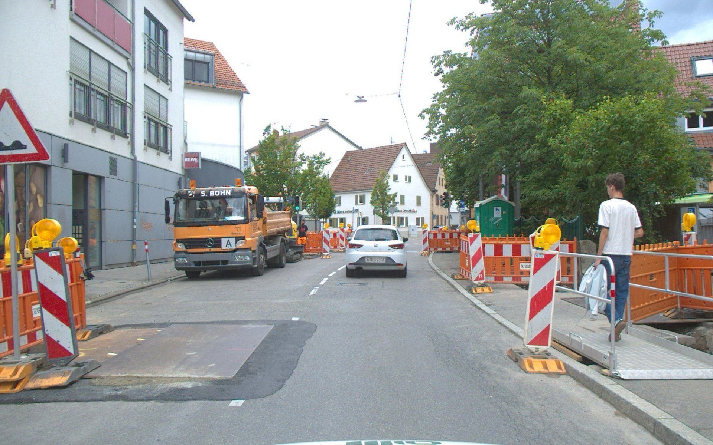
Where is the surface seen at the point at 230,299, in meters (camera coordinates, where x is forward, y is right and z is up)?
(12.41, -2.73, -1.59)

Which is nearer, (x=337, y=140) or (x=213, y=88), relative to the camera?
(x=213, y=88)

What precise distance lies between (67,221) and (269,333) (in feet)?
35.8

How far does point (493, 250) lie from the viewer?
13605mm

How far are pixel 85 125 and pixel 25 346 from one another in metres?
12.7

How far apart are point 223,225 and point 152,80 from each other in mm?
9246

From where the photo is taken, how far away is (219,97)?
133ft

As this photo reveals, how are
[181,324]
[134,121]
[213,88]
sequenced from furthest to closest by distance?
[213,88]
[134,121]
[181,324]

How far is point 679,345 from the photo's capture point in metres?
6.60

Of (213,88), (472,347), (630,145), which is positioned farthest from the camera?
(213,88)

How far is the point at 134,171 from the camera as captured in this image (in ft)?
69.0

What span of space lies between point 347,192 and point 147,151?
50.3 m

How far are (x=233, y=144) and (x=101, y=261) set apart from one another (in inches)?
911

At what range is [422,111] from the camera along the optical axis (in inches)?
794

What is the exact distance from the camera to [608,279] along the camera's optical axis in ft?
23.3

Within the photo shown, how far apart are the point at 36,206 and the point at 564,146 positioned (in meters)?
12.9

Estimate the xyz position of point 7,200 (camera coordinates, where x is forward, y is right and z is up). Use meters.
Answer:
(14.06, -8.33, 0.42)

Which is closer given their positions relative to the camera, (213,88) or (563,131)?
(563,131)

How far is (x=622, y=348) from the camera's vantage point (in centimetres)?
670

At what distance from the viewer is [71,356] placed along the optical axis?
5.98 meters

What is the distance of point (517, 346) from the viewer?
293 inches

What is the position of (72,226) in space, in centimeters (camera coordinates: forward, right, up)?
(1673, -809, -21)

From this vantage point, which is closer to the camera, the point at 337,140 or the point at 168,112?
the point at 168,112
